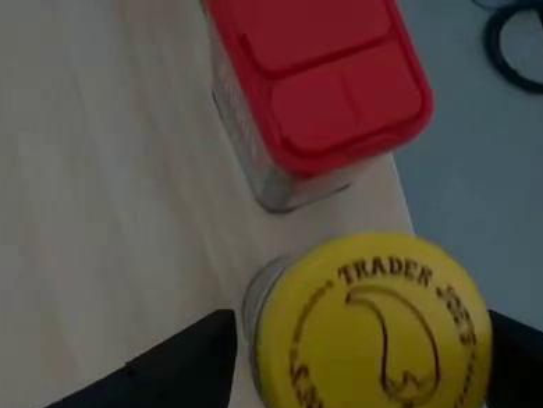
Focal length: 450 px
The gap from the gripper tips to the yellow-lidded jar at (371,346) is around 2 cm.
